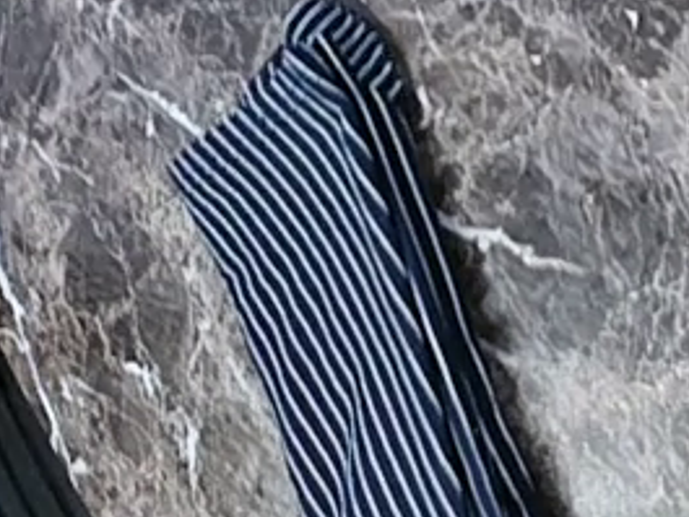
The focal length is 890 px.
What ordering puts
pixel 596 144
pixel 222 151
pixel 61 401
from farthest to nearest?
pixel 61 401
pixel 222 151
pixel 596 144

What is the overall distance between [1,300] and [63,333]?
8.3 cm

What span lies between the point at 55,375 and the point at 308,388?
7.93 inches

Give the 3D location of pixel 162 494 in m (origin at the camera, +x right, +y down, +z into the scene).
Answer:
(-0.080, 0.105, 0.380)

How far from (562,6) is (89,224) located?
27.4 cm

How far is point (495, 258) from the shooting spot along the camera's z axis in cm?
27.9

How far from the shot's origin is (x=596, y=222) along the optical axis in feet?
0.838

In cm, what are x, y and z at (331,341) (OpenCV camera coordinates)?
(-0.4, 2.8, 30.2)

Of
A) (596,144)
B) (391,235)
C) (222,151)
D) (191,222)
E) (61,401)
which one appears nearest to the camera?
(596,144)

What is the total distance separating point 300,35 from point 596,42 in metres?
0.113

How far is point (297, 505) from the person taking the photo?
0.324 m

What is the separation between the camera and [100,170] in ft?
1.464

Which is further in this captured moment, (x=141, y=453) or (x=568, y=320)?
(x=141, y=453)

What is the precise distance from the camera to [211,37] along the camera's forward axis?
1.293 feet

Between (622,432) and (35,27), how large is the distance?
1.438 feet

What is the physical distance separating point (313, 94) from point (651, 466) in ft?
0.548

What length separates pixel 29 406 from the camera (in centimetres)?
47.2

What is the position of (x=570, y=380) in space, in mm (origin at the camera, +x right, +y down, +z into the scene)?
(66, 36, 255)

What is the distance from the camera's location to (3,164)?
1.732ft

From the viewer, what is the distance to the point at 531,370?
0.265 meters

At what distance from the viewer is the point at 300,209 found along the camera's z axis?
31.2 centimetres

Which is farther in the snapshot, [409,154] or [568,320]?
[409,154]

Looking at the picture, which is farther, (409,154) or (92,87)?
(92,87)
